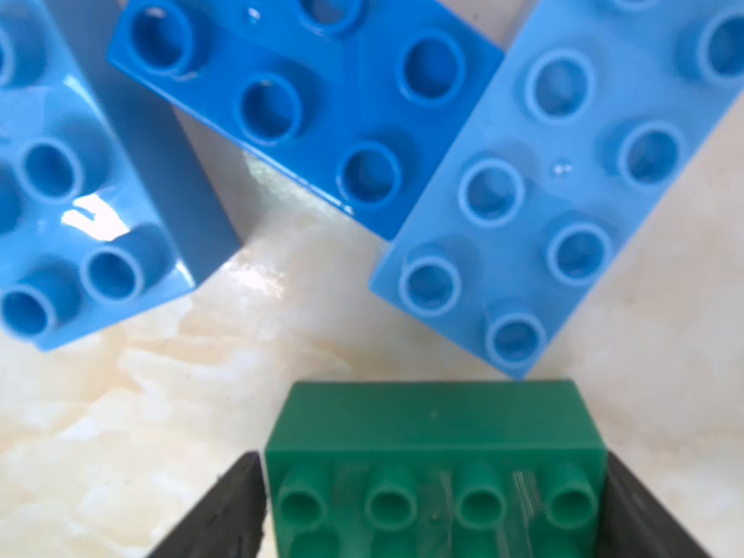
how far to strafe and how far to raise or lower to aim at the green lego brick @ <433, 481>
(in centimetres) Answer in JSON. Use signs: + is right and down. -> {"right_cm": 0.1, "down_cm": -1.5}
